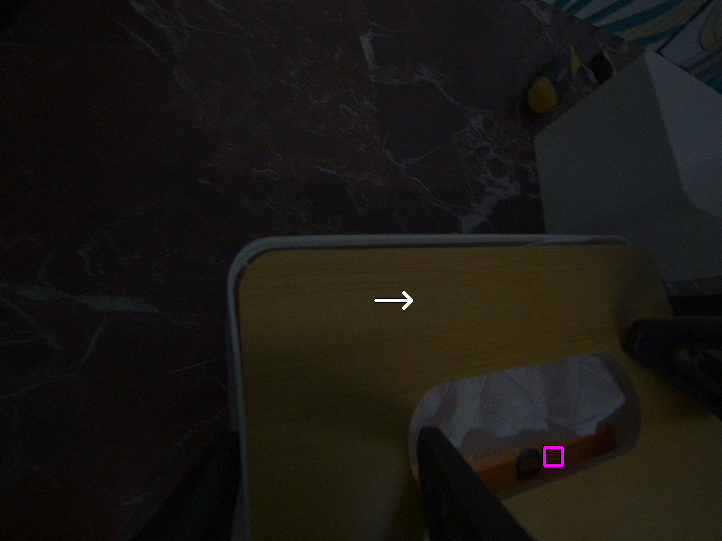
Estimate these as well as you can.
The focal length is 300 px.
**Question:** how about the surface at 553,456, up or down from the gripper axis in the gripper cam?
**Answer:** down

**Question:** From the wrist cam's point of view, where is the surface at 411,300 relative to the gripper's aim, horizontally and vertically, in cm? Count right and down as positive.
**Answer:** 2.9, -3.2

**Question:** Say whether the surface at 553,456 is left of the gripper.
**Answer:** no

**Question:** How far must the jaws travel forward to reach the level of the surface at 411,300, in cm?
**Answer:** 2.6

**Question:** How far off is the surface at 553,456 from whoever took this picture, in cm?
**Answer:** 11.8

